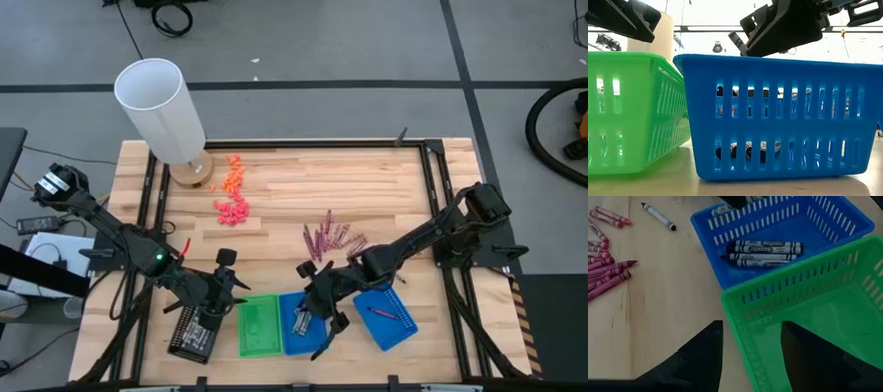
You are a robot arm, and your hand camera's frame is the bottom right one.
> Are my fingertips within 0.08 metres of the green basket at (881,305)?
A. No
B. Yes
A
